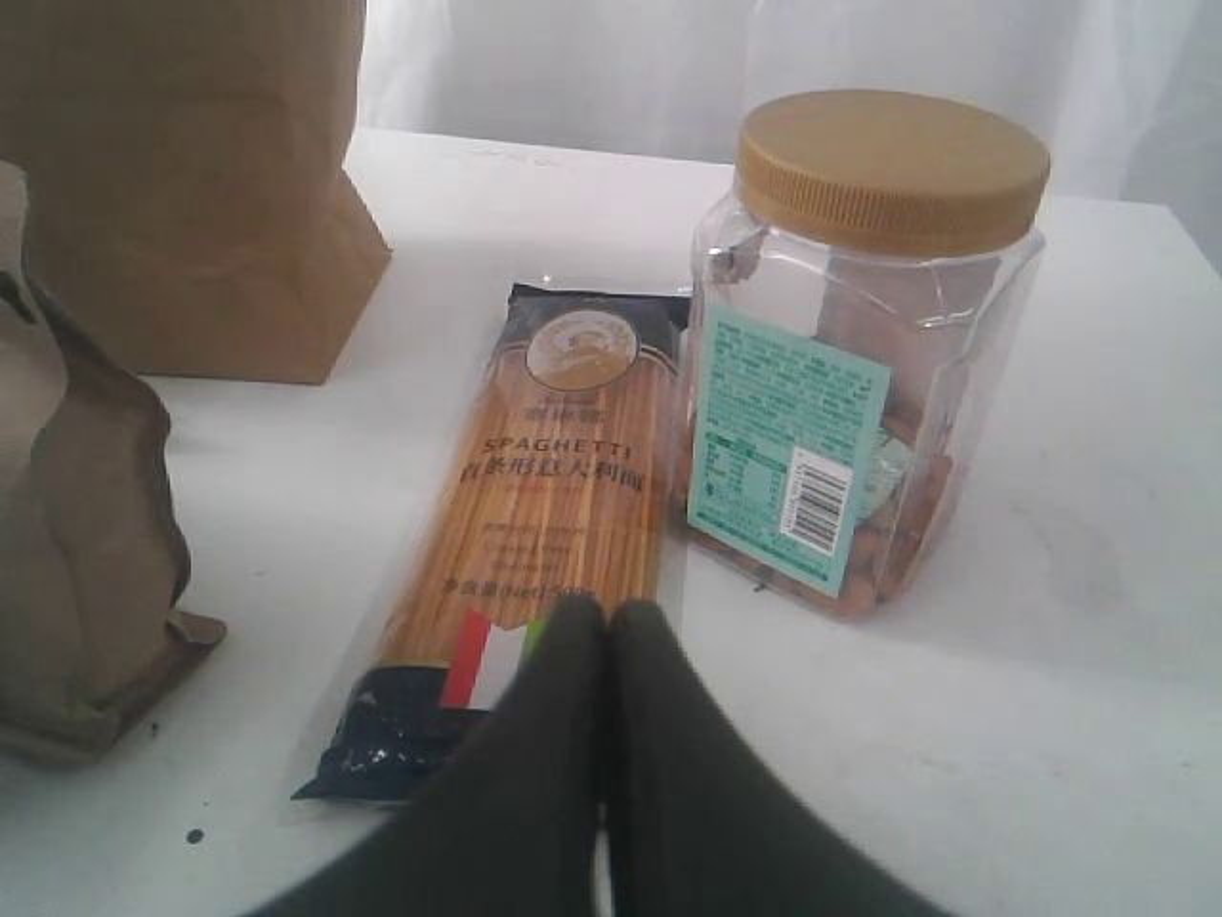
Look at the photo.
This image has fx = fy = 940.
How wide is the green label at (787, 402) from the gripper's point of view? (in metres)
0.064 metres
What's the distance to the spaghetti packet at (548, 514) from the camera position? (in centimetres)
34.5 centimetres
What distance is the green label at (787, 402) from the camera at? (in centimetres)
30.9 centimetres
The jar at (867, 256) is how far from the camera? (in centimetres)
27.1 centimetres
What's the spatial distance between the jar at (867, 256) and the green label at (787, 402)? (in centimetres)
5.8 centimetres
